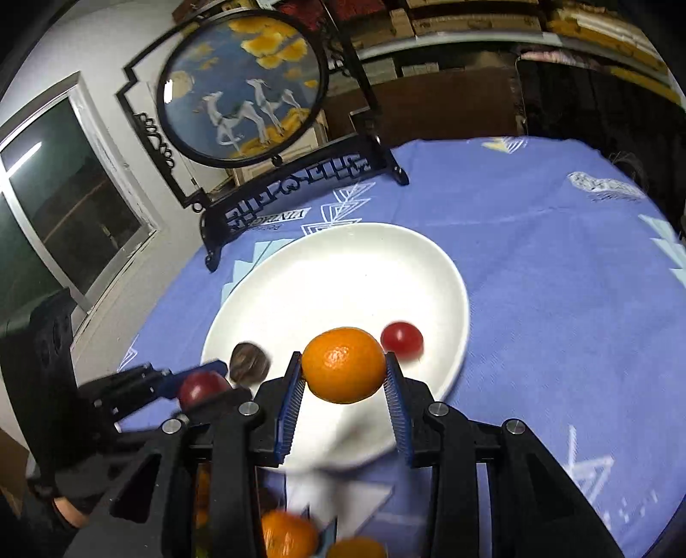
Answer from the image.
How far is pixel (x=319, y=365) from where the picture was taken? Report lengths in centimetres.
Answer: Approx. 10.3cm.
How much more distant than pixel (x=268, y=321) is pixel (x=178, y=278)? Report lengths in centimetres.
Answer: Approx. 19.8cm.
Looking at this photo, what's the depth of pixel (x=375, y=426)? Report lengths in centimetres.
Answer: Approx. 16.6cm.
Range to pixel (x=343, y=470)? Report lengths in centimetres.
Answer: Approx. 16.1cm.
